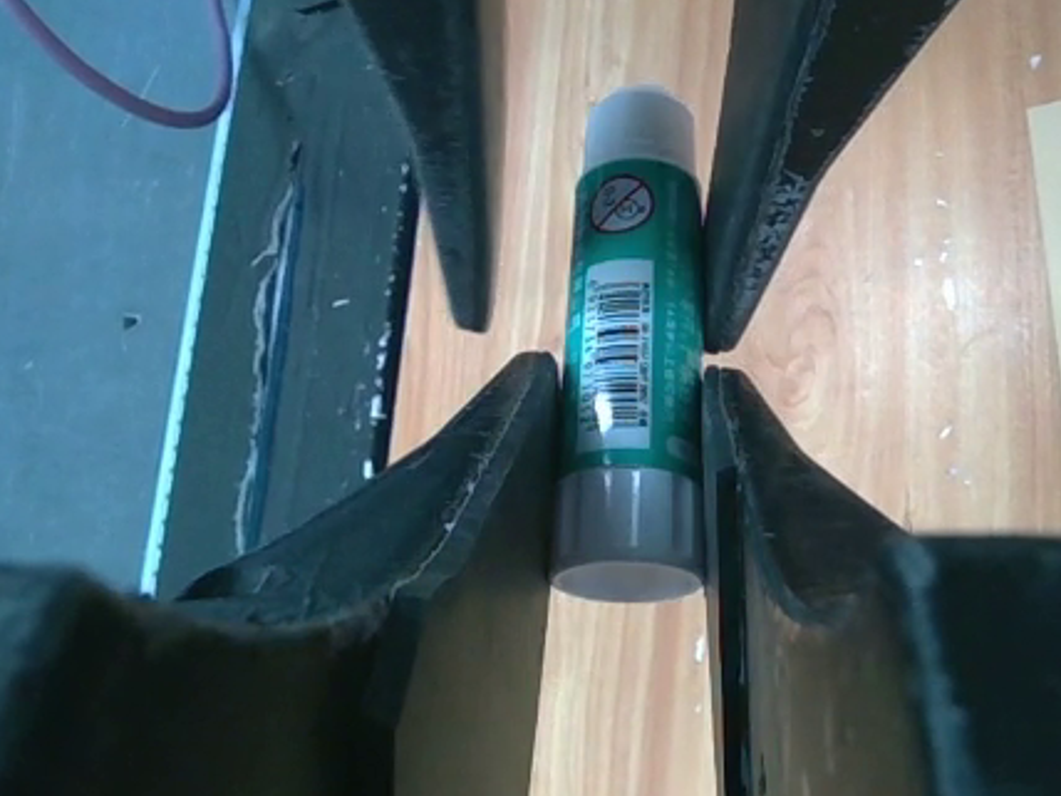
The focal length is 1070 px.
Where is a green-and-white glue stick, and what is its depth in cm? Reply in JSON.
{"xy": [628, 556], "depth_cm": 12.4}
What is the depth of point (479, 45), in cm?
11.0
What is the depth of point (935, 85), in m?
0.315
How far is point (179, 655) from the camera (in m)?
0.043
